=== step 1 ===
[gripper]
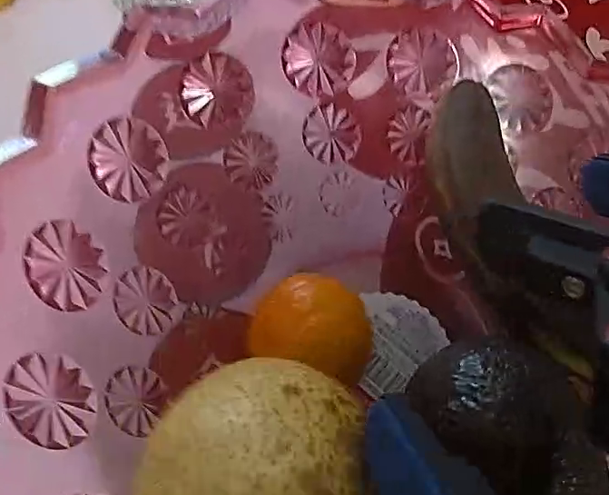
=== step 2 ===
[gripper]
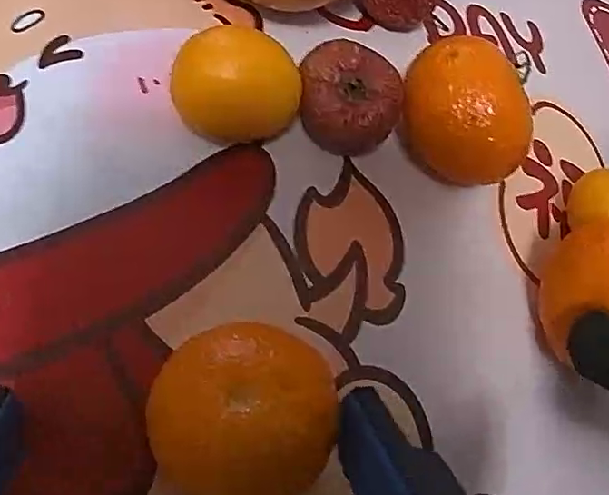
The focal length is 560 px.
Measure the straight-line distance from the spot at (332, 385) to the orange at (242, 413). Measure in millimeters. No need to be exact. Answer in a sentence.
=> The orange at (242, 413) lies at a distance from the spot at (332, 385) of about 22 mm.
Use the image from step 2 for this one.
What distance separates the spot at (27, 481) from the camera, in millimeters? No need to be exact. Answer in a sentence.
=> The range from the camera to the spot at (27, 481) is 110 mm.
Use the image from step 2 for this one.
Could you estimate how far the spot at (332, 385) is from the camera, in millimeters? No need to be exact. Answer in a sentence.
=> The spot at (332, 385) appears at a camera distance of 114 mm.
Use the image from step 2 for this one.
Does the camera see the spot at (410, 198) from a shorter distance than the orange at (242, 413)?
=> No.
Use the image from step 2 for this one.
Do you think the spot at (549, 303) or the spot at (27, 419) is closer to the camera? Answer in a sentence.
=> Of the two, the spot at (549, 303) and the spot at (27, 419), the one nearest the camera is the spot at (27, 419).
